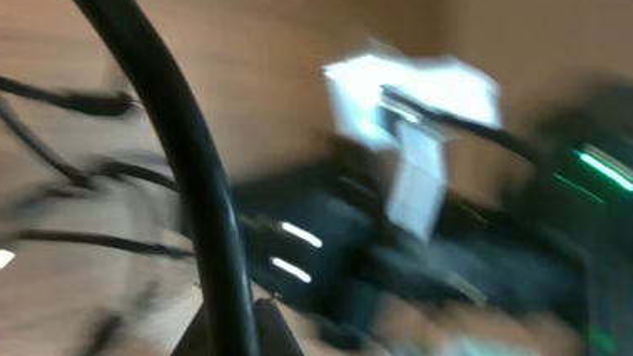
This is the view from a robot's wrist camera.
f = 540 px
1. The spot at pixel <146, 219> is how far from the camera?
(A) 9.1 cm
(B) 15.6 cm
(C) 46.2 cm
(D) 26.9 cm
(C)
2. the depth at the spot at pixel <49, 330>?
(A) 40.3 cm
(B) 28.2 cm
(A)
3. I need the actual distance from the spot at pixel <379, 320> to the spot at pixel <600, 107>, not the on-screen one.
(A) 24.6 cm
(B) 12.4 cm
(B)
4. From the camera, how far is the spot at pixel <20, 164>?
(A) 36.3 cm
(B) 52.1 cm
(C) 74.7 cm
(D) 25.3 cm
(A)
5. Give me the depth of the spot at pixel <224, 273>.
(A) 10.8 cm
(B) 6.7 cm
(B)
